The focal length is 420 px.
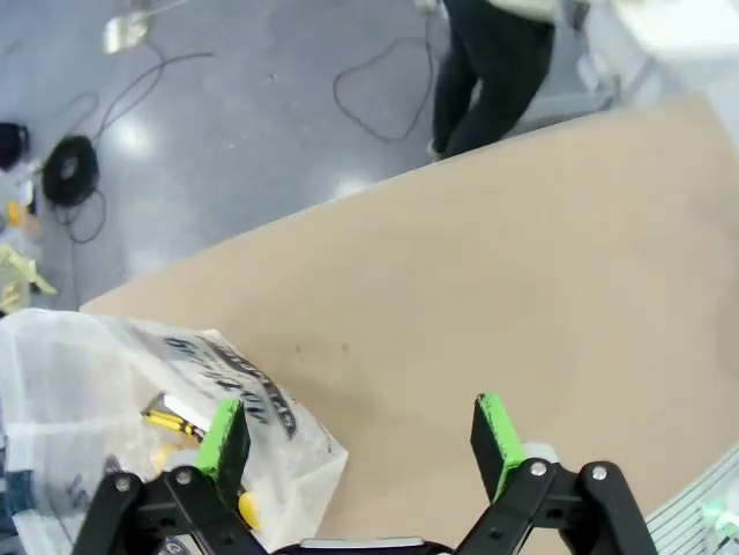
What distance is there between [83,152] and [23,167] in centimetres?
46.5

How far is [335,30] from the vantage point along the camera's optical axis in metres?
1.659

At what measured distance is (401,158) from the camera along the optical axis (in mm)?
1508

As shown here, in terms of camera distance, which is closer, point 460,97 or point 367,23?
point 460,97

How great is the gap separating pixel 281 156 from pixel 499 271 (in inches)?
48.18

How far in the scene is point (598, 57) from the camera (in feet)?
5.016

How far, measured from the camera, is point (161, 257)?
1.496 m

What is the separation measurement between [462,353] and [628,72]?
1740 mm

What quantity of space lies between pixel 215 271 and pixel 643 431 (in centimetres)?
63.3

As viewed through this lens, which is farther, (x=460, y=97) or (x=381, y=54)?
(x=381, y=54)

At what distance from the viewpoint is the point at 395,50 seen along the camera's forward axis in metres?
1.619

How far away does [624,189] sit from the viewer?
0.535 m

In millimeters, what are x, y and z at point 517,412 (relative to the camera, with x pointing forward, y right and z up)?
(482, 195, -157)

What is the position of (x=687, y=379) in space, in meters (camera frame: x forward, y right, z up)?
(0.472, 0.479, -0.137)

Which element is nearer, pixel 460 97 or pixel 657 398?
pixel 657 398

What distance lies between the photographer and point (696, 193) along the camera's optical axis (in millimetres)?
528

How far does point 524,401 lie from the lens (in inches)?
19.09

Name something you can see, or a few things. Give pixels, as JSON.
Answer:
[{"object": "bag", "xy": [104, 393]}]
